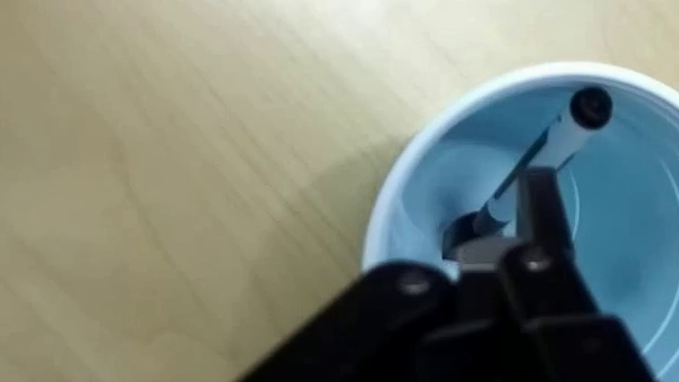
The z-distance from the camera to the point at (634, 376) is 3.6 inches.
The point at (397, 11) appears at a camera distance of 11.6 inches.
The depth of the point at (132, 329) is 11.9 inches.
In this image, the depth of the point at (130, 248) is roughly 11.8 inches.
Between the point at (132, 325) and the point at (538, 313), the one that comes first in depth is the point at (538, 313).
